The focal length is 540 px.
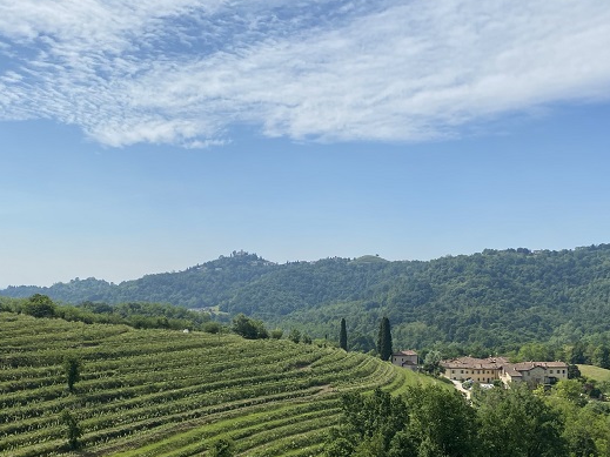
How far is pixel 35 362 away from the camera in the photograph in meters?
58.9

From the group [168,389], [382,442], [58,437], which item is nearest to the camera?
[382,442]

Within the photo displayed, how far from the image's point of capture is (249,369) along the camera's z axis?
70112 mm

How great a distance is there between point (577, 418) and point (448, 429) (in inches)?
1598

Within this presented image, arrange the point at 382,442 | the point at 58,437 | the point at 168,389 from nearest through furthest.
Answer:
the point at 382,442 → the point at 58,437 → the point at 168,389

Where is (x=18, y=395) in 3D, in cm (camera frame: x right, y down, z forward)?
(-2700, 1589, 5082)

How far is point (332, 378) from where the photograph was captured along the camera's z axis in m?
74.4

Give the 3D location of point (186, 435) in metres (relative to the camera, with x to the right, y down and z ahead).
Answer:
(-11.05, 19.41, 49.23)

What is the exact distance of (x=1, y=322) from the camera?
7124 centimetres

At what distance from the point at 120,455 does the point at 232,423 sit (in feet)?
40.2

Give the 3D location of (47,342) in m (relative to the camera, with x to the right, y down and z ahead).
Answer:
(-30.94, 13.95, 65.31)

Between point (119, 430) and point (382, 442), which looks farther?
point (119, 430)

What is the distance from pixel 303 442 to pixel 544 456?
23.2 m

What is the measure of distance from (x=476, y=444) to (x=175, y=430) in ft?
94.2

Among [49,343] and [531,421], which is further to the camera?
[49,343]

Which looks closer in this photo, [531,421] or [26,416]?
[531,421]

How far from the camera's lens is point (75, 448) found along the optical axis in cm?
4383

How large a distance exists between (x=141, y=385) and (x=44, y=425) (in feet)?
41.0

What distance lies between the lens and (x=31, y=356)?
195 feet

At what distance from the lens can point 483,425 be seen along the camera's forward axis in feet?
121

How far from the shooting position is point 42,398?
2023 inches

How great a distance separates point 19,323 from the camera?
72.5 m

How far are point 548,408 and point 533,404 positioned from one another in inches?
55.2
